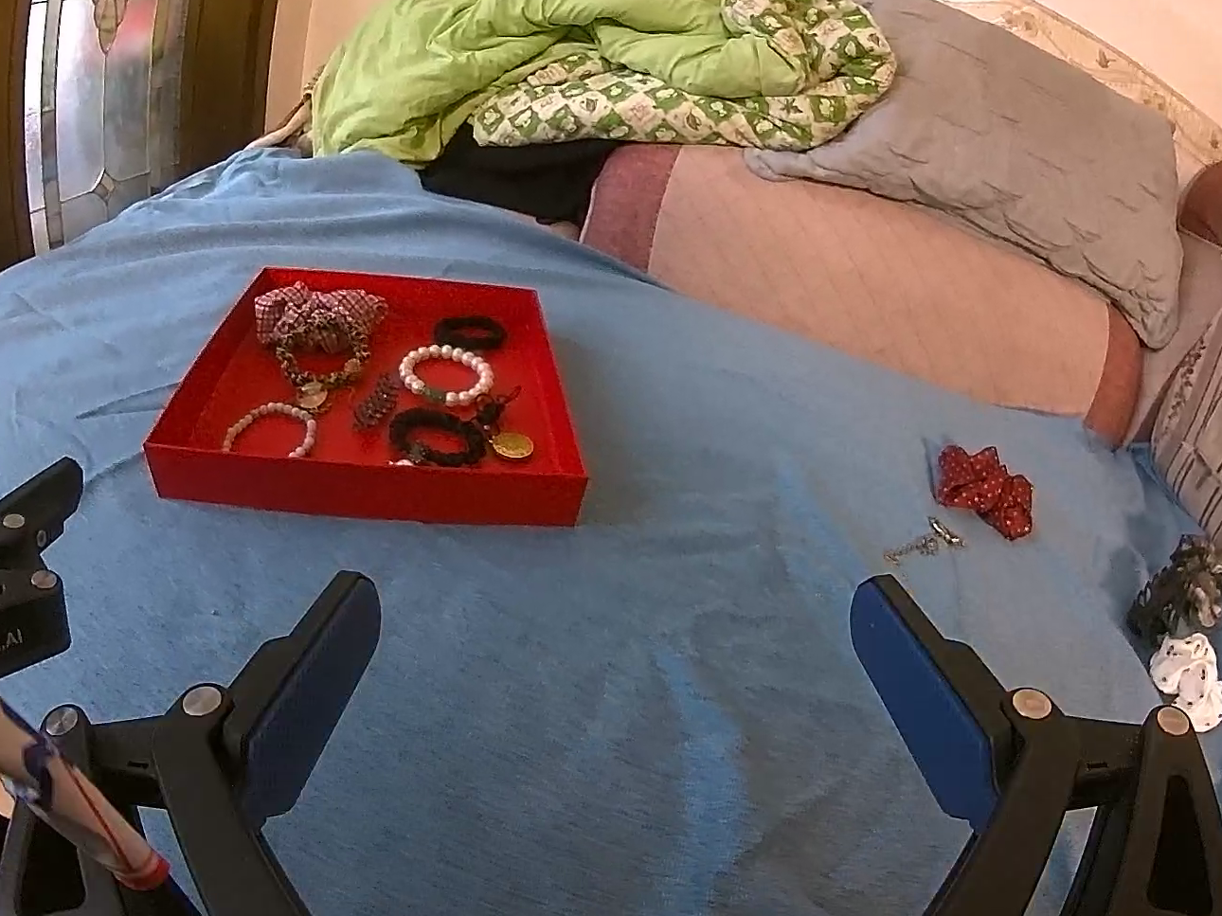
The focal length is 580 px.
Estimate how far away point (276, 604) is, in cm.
21.7
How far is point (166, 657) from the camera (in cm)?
17.2
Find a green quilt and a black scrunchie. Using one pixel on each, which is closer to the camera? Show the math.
Green quilt: pixel (597, 36), depth ~ 67.9 cm
Black scrunchie: pixel (418, 417), depth ~ 34.3 cm
Comparison: 34.3 < 67.9
Closer to the camera: black scrunchie
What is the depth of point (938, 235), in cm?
61.9
